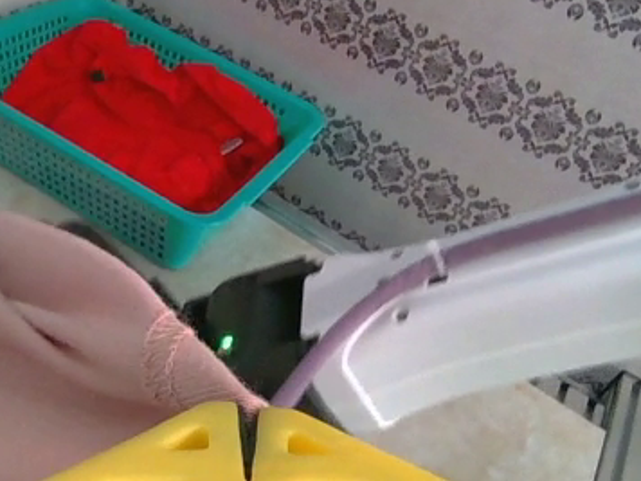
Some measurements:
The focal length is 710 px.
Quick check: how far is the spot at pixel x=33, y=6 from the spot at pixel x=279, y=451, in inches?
31.8 in
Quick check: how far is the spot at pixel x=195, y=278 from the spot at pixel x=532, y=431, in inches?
13.5 in
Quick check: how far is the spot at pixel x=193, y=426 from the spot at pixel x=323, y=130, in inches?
29.4 in
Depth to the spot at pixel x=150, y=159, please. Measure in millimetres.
727 mm
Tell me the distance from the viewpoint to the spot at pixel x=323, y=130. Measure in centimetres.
81.6 cm
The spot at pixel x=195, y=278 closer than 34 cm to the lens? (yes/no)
No
